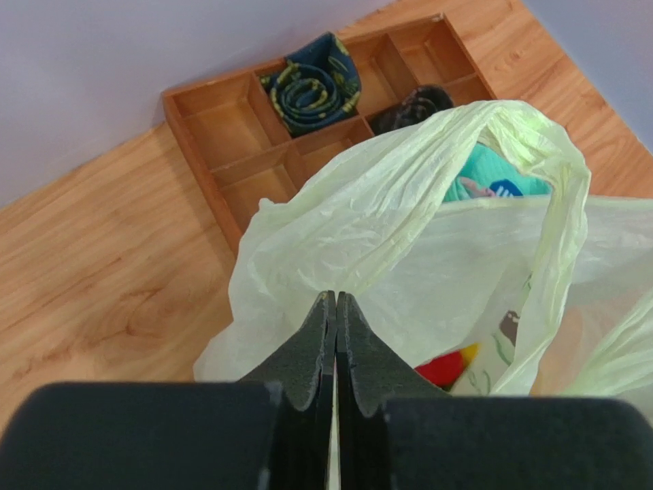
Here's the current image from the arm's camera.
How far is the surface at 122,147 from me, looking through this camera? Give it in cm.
around 43.2 centimeters

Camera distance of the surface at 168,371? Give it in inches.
around 15.2 inches

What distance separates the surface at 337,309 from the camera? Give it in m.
around 0.128 meters

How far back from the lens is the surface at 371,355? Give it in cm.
around 9.3 centimeters

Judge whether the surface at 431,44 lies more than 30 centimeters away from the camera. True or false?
true

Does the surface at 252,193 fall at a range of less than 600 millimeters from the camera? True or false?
true

